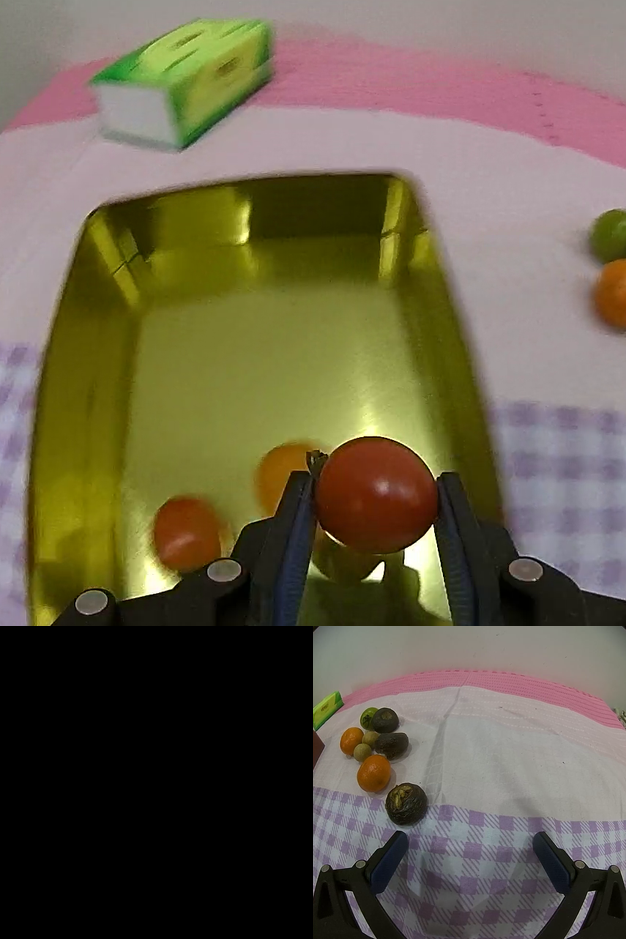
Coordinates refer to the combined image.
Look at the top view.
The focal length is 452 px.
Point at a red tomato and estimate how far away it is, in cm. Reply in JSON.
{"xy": [377, 495], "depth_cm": 10.5}
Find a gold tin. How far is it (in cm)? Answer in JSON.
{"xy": [262, 209], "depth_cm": 22.6}
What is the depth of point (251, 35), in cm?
28.4
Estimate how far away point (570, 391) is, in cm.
22.4
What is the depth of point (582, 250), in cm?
27.5
